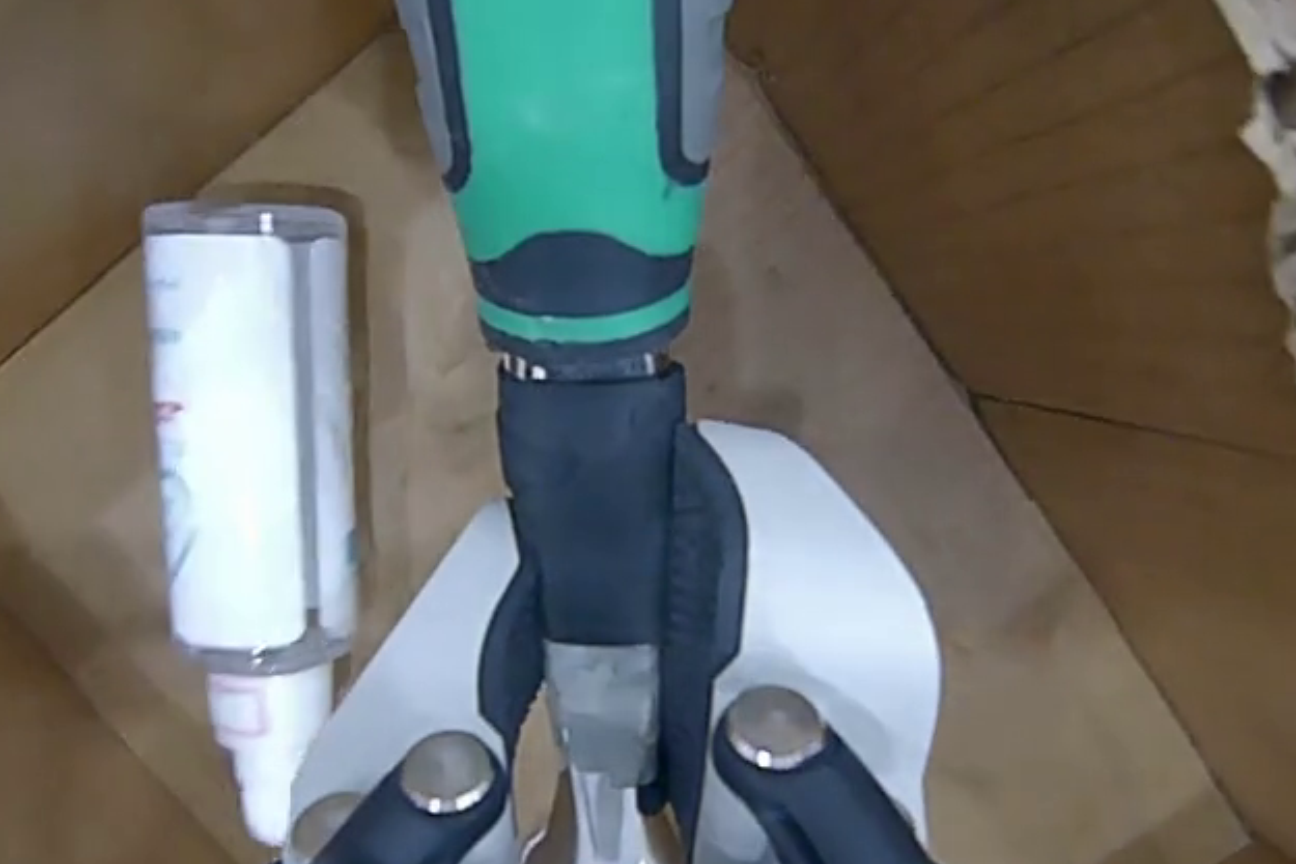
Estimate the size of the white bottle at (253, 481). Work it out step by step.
True size ≈ 14.4 cm
Endpoints: (245, 206), (265, 841)
Size in the image = √((265 − 245)² + (841 − 206)²) = 635 px
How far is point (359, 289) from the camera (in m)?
0.238
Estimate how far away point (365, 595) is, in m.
0.254
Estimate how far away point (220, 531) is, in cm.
21.4
